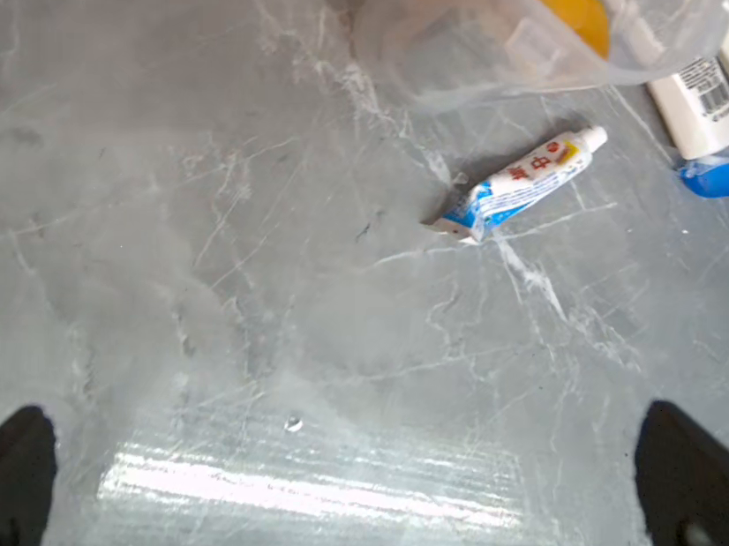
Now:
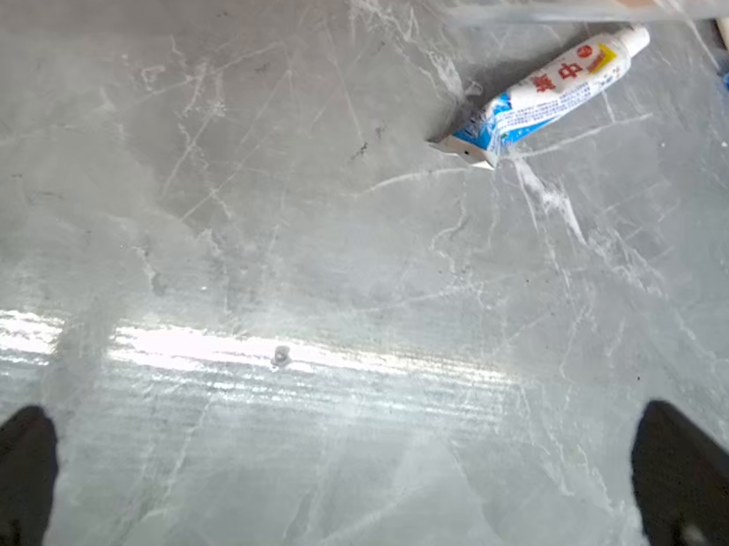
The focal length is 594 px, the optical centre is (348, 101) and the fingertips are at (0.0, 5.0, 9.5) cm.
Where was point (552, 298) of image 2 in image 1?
[539, 372]
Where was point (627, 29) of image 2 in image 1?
[587, 128]
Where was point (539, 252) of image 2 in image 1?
[524, 327]
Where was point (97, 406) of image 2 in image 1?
[129, 462]
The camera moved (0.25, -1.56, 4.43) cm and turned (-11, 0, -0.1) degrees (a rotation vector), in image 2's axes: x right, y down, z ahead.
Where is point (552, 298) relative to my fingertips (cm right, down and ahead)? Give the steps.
Match in image 1: (539, 372)
Lens distortion: small, but non-square pixels can throw off triangulation
Depth ≈ 26.2 cm
Right of the camera ≈ 9.1 cm
Down from the camera ≈ 8.2 cm
From the fingertips = (right, down, depth) - fingertips = (9.1, 8.2, 26.2) - (0.0, 5.0, 9.5) = (9.1, 3.2, 16.7) cm
If I closed now, would that point be between the fingertips? no
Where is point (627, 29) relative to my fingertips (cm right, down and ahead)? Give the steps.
Match in image 1: (587, 128)
Lens distortion: small
Without the rotation = (587, 128) rotated by (11, 0, 0.1) degrees = (589, 14)
Shift in x = 589 - 627 = -38 px
Pixels from centre = 589 - 348 = 241 px
Depth = (focal length * move right - pixels from centre * move ahead) / shift = (594 * 0.25 - 241 * 4.43) / (-38) = (148.5 - 1067.63) / (-38) = -919.13 / (-38) = 24.2 cm
Right of the camera ≈ 11.5 cm
Down from the camera ≈ -2.8 cm
From the fingertips = (right, down, depth) - fingertips = (11.5, -2.8, 24.2) - (0.0, 5.0, 9.5) = (11.5, -7.8, 14.7) cm
If I closed now, would that point be between the fingertips? no
